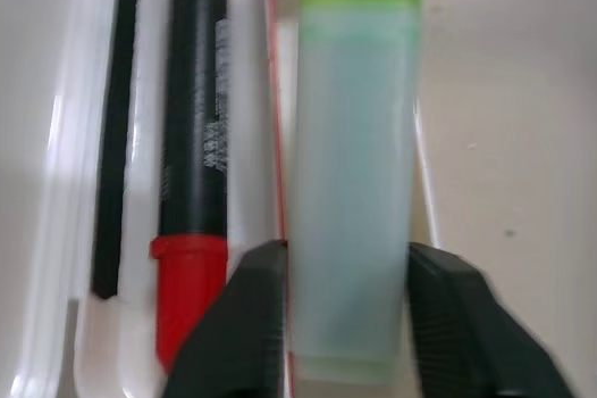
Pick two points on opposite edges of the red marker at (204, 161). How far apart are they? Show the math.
Physical size ≈ 1.6 cm
Opposite edges: (163, 161), (228, 162)
Apparent size = √((228 − 163)² + (162 − 161)²) = 65 px
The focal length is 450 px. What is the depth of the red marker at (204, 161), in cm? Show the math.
Distance from the camera = focal length × physical size ÷ apparent size = 450 × 1.6 ÷ 65 = 11.1 cm
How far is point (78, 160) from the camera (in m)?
0.12
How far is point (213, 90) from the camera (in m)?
0.12
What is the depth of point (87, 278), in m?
0.11
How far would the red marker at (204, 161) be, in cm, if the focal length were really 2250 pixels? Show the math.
Distance from the camera = focal length × physical size ÷ apparent size = 2250 × 1.6 ÷ 65 = 55.4 cm
